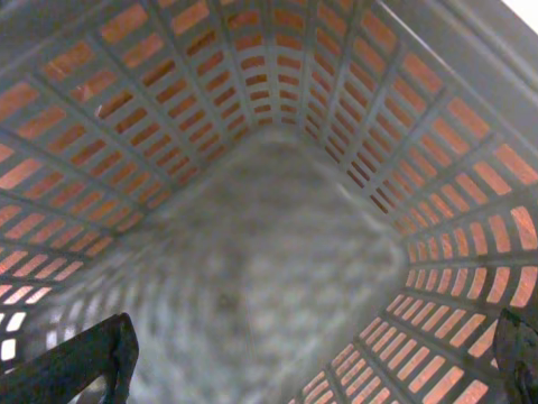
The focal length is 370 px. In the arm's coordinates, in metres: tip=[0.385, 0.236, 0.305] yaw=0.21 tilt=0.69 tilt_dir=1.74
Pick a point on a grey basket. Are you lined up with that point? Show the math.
Grey basket: pixel (392, 113)
Spot straight below the gripper: (306, 301)
Error right in the picture ≈ 0.054 m
Error up in the picture ≈ 0.127 m
Picture right, in the arm's axes = (cos(yaw), sin(yaw)) = (cos(0.21), sin(0.21)) = (0.978, 0.208)
Picture up, in the arm's axes = (-sin(yaw), cos(yaw)) = (-0.208, 0.978)
Move = error right × picture right + error up × picture up = 0.054 × (0.978, 0.208) + 0.127 × (-0.208, 0.978) = (0.026, 0.135) m
Target = tip + move = (0.385, 0.236) + (0.026, 0.135) = (0.411, 0.371) m
Length of the move = √(0.026² + 0.135²) = 0.137 m
Lined up (within 0.02 m)? 0.137 ≥ 0.02, so no
